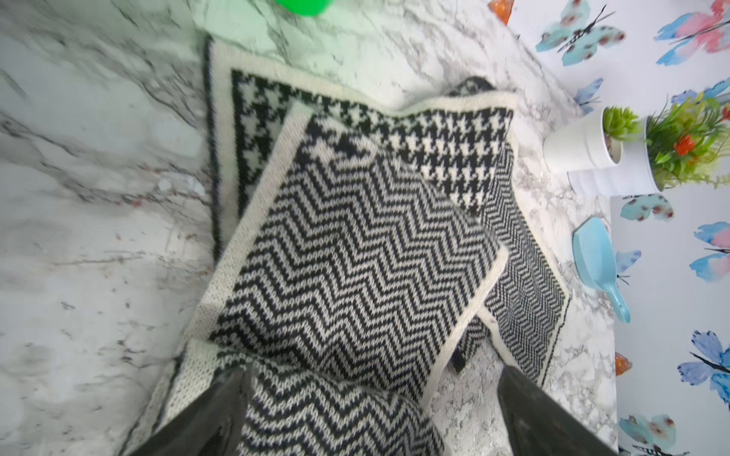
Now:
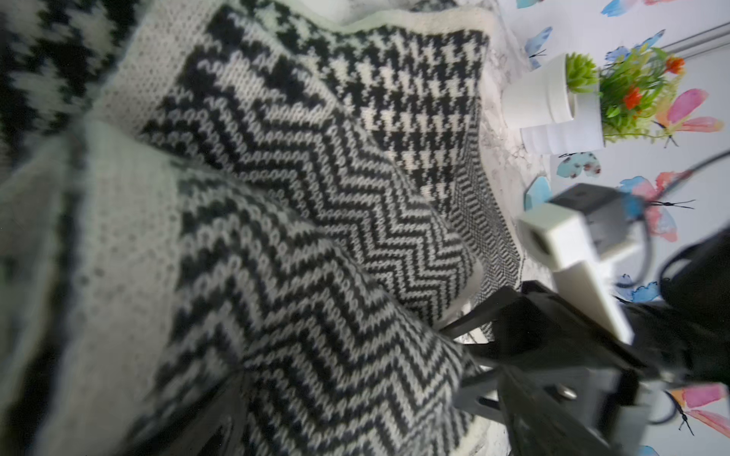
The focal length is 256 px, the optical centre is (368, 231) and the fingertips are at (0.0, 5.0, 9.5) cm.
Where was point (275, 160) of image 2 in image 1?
[343, 192]
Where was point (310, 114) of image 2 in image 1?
[361, 162]
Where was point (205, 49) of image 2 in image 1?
[305, 142]
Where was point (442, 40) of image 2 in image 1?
[473, 115]
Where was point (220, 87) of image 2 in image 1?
[313, 158]
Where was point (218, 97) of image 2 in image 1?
[311, 163]
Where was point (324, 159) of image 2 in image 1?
[372, 186]
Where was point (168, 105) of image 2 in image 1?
[289, 173]
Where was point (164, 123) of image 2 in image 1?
[288, 183]
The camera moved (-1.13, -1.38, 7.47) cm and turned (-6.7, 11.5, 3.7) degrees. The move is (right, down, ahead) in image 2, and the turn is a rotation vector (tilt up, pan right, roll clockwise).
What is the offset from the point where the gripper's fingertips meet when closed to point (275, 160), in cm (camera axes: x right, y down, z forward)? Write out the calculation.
In image 1: (343, 192)
Lens distortion: small
Without the rotation = (343, 192) rotated by (6.7, -11.5, -3.7) degrees = (284, 162)
Disparity in x = 284 - 275 = 9 px, too small to triangulate
Depth by eye ≈ 13.1 cm
Right of the camera ≈ -4.7 cm
Down from the camera ≈ -3.4 cm
Offset = (right, down, depth) - fingertips = (-4.7, -3.4, 13.1) - (0.0, 5.0, 9.5) = (-4.7, -8.4, 3.6) cm
Is that point where the fingertips would close? no
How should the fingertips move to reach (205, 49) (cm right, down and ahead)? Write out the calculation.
In image 1: (305, 142)
Lens distortion: small
Without the rotation = (305, 142) rotated by (6.7, -11.5, -3.7) degrees = (234, 105)
Disparity in y = 105 - 49 = 56 px
Pixels from centre = 105 - 231 = -126 px
Depth = (focal length · move down - pixels from centre · move ahead) / disparity = (256 · (-1.38) - (-126) · 7.47) / 56 = (-353.28 - (-941.22)) / 56 = 587.94 / 56 = 10.5 cm
Right of the camera ≈ -6.7 cm
Down from the camera ≈ -7.0 cm
Offset = (right, down, depth) - fingertips = (-6.7, -7.0, 10.5) - (0.0, 5.0, 9.5) = (-6.7, -12.0, 1.0) cm
Is that point where the fingertips would close? no
